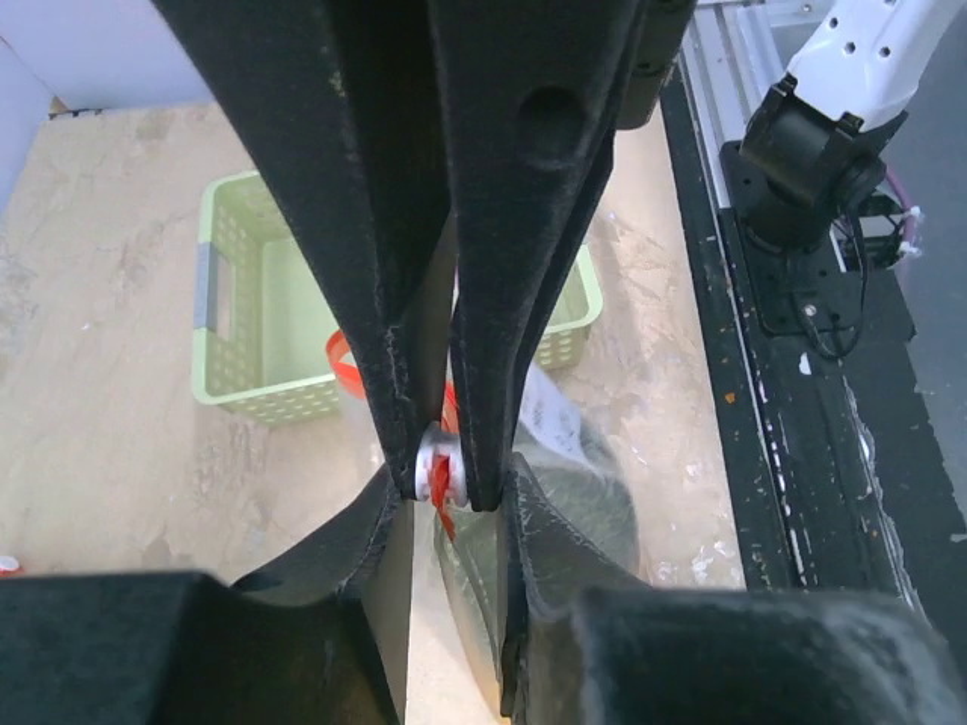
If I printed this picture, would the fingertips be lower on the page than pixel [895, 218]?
Yes
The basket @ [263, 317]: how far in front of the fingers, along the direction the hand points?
30.8 cm
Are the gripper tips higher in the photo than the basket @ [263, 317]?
No
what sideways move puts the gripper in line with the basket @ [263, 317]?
Left 19.4 cm
